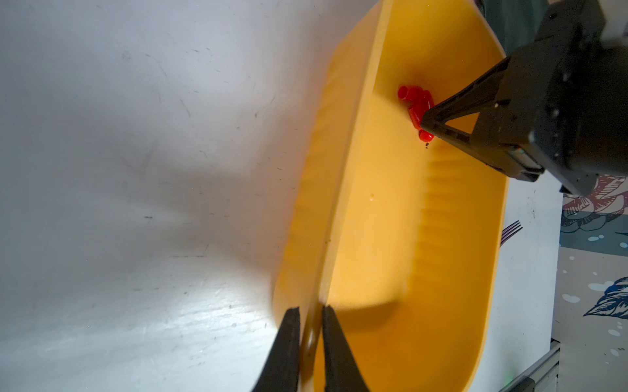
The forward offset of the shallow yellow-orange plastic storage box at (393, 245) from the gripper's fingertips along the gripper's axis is 3.5 in.
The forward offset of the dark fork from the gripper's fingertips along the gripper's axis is 8.6 in.
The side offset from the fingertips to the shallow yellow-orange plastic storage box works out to 2.9 in right.
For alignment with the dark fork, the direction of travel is right.
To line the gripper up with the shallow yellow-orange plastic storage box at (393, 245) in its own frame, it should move 2.9 in right and 1.5 in down.
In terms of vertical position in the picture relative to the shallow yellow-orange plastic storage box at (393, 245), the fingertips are further down.
